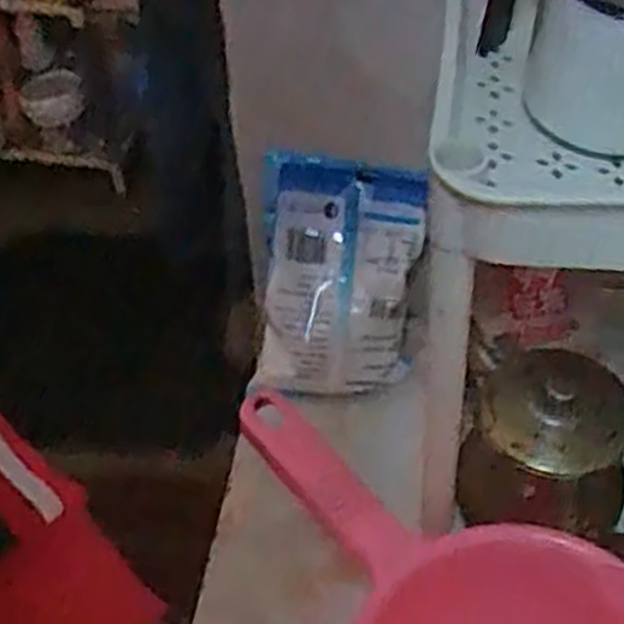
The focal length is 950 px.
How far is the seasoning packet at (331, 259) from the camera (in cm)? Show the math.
Opposite edges: (337, 158), (337, 395)
Physical size ~ 15.7 cm
Apparent size = 395 - 158 = 237 px
Depth = focal length * physical size / apparent size = 950 * 15.7 / 237 = 62.9 cm
